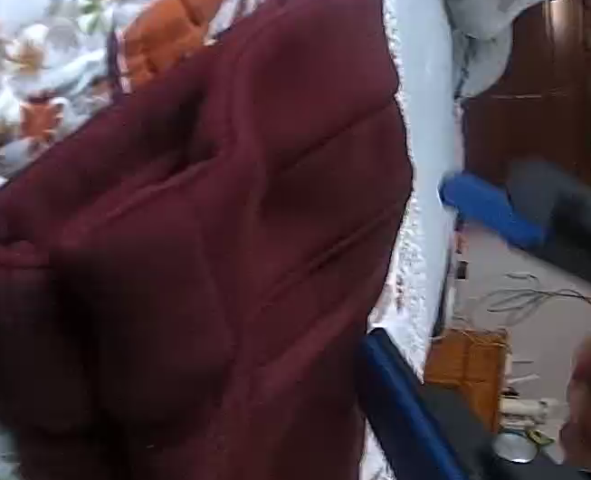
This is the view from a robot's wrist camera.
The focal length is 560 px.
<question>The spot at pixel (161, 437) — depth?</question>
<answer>107 millimetres</answer>
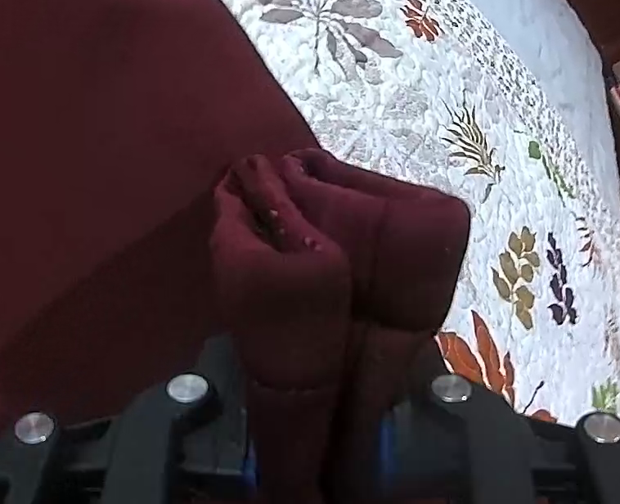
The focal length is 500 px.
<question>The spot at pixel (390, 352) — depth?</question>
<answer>87 millimetres</answer>
